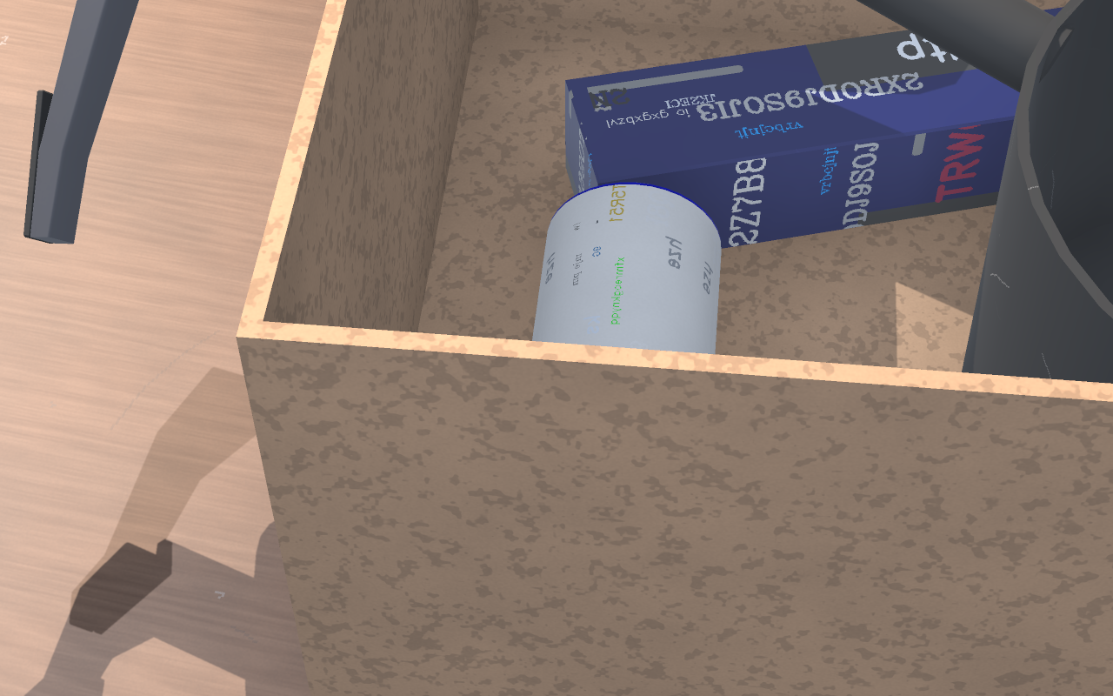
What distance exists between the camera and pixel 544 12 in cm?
68.6

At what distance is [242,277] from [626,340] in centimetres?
15.2

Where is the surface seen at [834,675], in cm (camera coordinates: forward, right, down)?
(44.9, 6.5, 7.7)

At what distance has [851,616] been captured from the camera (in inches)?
16.87

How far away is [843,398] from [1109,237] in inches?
10.81

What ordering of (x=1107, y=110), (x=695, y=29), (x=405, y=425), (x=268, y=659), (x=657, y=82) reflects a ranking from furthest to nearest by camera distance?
1. (x=695, y=29)
2. (x=657, y=82)
3. (x=1107, y=110)
4. (x=268, y=659)
5. (x=405, y=425)

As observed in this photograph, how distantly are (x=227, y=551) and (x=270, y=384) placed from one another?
172 millimetres

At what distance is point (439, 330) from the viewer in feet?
1.947

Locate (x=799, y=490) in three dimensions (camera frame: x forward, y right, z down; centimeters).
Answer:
(39.4, 5.0, 2.9)

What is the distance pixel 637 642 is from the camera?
0.446m

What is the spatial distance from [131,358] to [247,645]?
0.368ft

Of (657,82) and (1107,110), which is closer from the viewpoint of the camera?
(1107,110)

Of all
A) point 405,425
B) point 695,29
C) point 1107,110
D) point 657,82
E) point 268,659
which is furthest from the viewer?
point 695,29

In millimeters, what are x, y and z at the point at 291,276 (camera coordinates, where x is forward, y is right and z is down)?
(400, -56, -15)

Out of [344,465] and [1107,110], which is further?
[1107,110]

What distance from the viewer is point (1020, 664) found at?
0.437 meters

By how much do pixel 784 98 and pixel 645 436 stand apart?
243 mm

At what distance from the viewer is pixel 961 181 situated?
61.3 cm

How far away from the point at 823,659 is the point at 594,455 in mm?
91

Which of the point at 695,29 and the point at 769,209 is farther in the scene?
the point at 695,29

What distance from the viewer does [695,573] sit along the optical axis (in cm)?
42.2

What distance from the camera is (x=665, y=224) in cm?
55.1

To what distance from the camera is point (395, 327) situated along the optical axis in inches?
21.54
